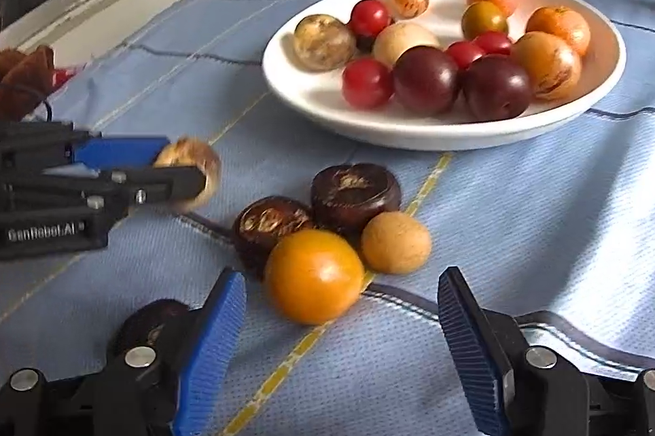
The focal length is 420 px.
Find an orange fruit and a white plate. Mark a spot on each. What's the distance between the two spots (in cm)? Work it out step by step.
Orange fruit: at (312, 272), depth ≈ 14.9 cm
White plate: at (380, 128), depth ≈ 19.6 cm
Difference in the image plane ≈ 6.4 cm
Depth difference = 19.6 − 14.9 = 4.7 cm
Total distance = √(difference in the image plane² + depth difference²) = √(6.4² + 4.7²) = 7.9 cm
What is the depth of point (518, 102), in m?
0.208
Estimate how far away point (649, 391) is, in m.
0.057
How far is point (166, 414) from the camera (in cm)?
6.3
